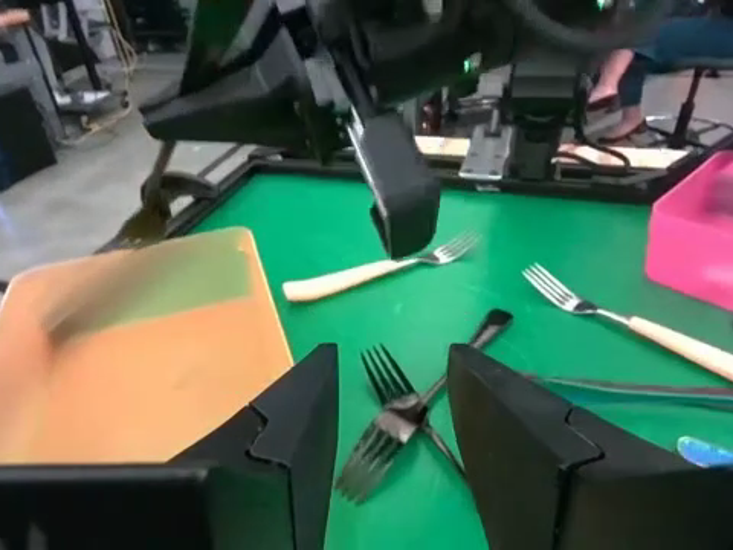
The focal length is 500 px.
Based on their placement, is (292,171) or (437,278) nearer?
(437,278)

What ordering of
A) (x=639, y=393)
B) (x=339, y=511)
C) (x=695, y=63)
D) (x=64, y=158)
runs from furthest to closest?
(x=64, y=158)
(x=695, y=63)
(x=639, y=393)
(x=339, y=511)

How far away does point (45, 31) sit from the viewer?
3.602 m

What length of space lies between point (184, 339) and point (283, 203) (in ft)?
0.822

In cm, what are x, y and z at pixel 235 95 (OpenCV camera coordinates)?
(-5.3, -7.2, 19.7)

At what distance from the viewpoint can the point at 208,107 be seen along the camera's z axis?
7.79 inches

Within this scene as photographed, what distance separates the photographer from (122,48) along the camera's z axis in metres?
4.658

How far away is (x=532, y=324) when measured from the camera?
1.322 feet

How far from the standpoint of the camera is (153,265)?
40.6cm

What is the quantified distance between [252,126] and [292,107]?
2.0 centimetres

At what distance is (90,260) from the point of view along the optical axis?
0.387 m

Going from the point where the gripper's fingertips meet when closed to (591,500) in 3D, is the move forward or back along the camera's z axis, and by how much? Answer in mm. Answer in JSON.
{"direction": "back", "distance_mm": 55}

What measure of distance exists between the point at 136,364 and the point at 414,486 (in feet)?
0.766

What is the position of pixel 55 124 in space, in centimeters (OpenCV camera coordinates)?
(-217.2, -105.0, 334.8)

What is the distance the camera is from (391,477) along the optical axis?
0.963ft

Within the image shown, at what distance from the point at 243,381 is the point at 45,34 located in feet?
14.472

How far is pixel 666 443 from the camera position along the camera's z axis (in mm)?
307

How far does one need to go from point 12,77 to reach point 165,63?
2.338 m

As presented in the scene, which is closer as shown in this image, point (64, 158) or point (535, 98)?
point (535, 98)

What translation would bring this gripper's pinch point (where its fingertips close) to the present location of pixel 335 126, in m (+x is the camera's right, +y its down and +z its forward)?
(-0.018, -0.079, 0.086)

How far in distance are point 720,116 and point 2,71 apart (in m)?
4.403

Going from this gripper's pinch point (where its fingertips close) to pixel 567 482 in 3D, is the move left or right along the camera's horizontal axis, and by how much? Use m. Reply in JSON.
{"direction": "right", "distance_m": 0.018}

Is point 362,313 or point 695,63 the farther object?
point 695,63

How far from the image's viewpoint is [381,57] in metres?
0.183

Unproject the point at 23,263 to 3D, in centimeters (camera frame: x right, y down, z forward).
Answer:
(-151.5, -5.0, 210.7)

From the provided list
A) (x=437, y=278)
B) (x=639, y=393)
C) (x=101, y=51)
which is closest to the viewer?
(x=639, y=393)

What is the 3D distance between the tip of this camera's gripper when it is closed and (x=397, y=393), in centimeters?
24.2
